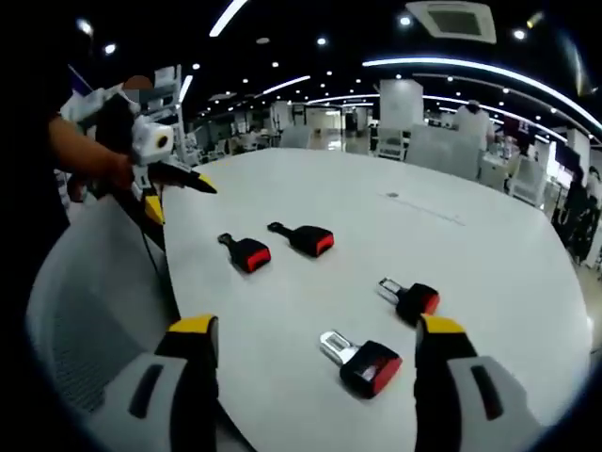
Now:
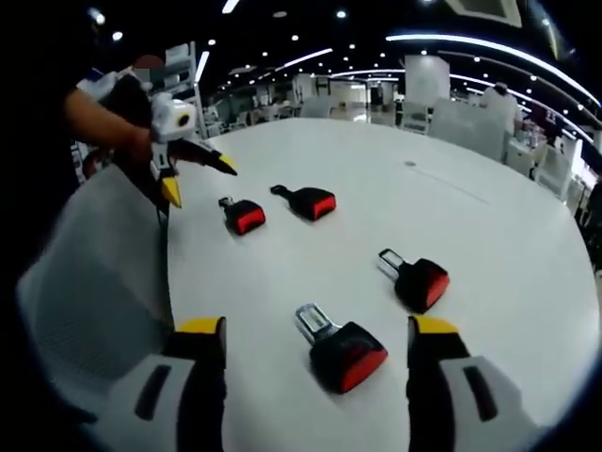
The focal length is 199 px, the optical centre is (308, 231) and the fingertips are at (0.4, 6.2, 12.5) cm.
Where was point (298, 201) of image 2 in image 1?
[300, 240]
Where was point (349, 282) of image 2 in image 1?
[357, 309]
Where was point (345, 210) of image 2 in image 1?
[342, 245]
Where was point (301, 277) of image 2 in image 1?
[315, 308]
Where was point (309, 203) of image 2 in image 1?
[313, 242]
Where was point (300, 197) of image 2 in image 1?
[303, 235]
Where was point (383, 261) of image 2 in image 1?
[383, 288]
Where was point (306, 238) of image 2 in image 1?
[310, 274]
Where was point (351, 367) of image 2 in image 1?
[377, 375]
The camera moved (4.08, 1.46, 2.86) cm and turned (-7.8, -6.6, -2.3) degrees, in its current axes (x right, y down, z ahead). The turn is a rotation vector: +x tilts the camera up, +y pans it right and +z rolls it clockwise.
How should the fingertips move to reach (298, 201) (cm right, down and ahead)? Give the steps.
In image 1: (300, 240)
Lens distortion: small
With the camera's turn undone = (300, 240) rotated by (7.8, 6.6, 2.3) degrees = (323, 213)
Parallax in x = 323 − 298 = 25 px
Pixels from centre = 323 − 308 = 15 px
Depth = (focal length × move right − pixels from centre × move ahead) ÷ parallax = (199 × 4.08 − 15 × 2.86) ÷ 25 = (811.92 − 42.9) ÷ 25 = 769.02 ÷ 25 = 30.8 cm
Right of the camera = (x − centre x) × depth ÷ focal length = (298 − 308) × 30.8 ÷ 199 = -1.5 cm
Down from the camera = (y − centre y) × depth ÷ focal length = (201 − 231) × 30.8 ÷ 199 = -4.6 cm
From the fingertips = (right, down, depth) − fingertips = (-1.5, -4.6, 30.8) − (0.4, 6.2, 12.5) = (-1.9, -10.8, 18.3) cm
Between the fingers? no
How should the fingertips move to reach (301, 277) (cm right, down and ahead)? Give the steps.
In image 1: (315, 308)
Lens distortion: small
With the camera's turn undone = (315, 308) rotated by (7.8, 6.6, 2.3) degrees = (335, 279)
Parallax in x = 335 − 301 = 34 px
Pixels from centre = 335 − 308 = 27 px
Depth = (focal length × move right − pixels from centre × move ahead) ÷ parallax = (199 × 4.08 − 27 × 2.86) ÷ 34 = (811.92 − 77.22) ÷ 34 = 734.7 ÷ 34 = 21.6 cm
Right of the camera = (x − centre x) × depth ÷ focal length = (301 − 308) × 21.6 ÷ 199 = -0.8 cm
Down from the camera = (y − centre y) × depth ÷ focal length = (277 − 231) × 21.6 ÷ 199 = 5.0 cm
From the fingertips = (right, down, depth) − fingertips = (-0.8, 5.0, 21.6) − (0.4, 6.2, 12.5) = (-1.2, -1.2, 9.1) cm
Between the fingers? no
